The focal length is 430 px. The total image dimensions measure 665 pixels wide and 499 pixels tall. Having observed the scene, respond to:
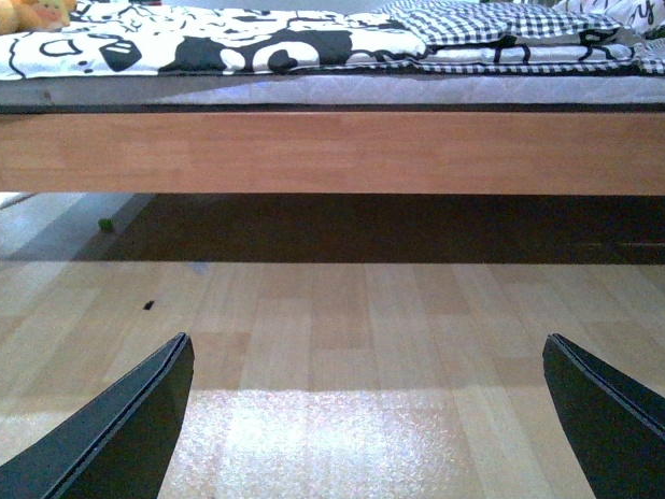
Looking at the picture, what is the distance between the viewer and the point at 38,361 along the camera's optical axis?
0.801 m

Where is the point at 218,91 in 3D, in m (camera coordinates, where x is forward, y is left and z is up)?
(0.805, 0.214, 0.297)

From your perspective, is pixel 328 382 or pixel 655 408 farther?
pixel 328 382

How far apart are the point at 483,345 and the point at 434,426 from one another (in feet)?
0.787

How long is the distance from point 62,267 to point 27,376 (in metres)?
0.375

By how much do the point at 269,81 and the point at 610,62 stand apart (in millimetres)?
641

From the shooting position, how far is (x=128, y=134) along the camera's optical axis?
32.42 inches

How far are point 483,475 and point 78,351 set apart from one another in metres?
0.759

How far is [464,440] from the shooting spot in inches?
25.92

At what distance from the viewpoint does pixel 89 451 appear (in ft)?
0.214

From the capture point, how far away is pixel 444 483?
59.5 cm

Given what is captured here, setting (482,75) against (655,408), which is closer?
(655,408)

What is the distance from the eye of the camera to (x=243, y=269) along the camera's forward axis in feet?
3.506

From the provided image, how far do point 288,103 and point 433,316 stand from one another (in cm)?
53.5

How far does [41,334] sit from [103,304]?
0.426 ft

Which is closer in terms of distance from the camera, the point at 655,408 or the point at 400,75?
the point at 655,408

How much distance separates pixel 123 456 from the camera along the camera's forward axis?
0.073 meters

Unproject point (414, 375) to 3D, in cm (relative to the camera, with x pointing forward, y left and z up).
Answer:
(79.0, -15.2, -23.4)

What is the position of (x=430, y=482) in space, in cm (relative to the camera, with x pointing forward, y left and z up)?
(59.7, -13.9, -32.9)

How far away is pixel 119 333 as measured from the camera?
872 millimetres

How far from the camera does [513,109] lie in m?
0.824
